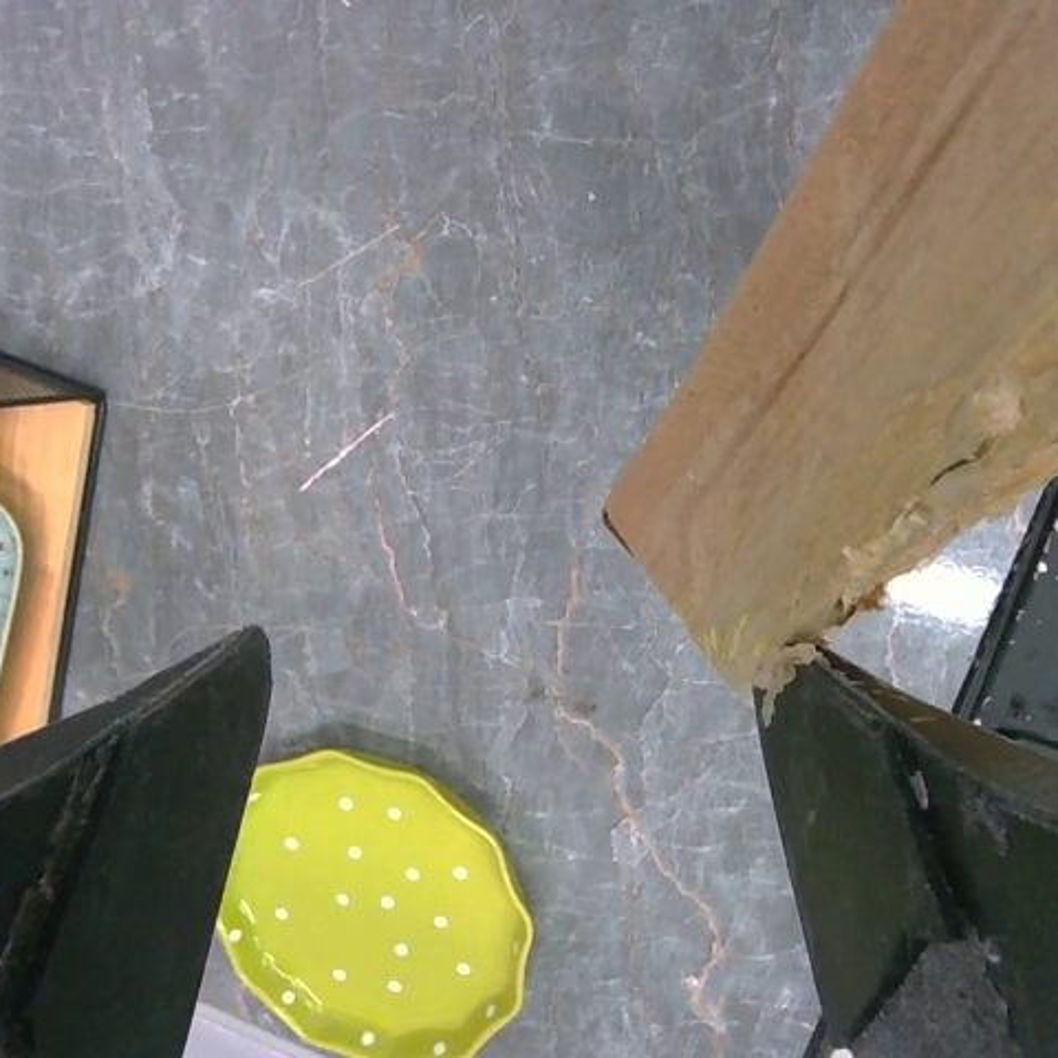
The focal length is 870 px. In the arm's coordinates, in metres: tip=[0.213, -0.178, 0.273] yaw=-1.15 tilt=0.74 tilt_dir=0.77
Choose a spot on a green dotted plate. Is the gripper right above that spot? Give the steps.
Green dotted plate: pixel (375, 920)
Spot straight below the gripper: (684, 465)
Error right in the image ~ -0.162 m
Error up in the image ~ -0.262 m
Image right, in the arm's axes = (cos(yaw), sin(yaw)) = (cos(-1.15), sin(-1.15)) = (0.408, -0.913)
Image up, in the arm's axes = (-sin(yaw), cos(yaw)) = (0.913, 0.408)
Move = error right * image right + error up * image up = -0.162 * (0.408, -0.913) + (-0.262) * (0.913, 0.408) = (-0.305, 0.041) m
Goal = tip + move = (0.213, -0.178) + (-0.305, 0.041) = (-0.092, -0.137) m
Distance to move = sqrt((-0.305)**2 + 0.041**2) = 0.308 m
Lined up (within 0.02 m)? 0.308 >= 0.02, so no
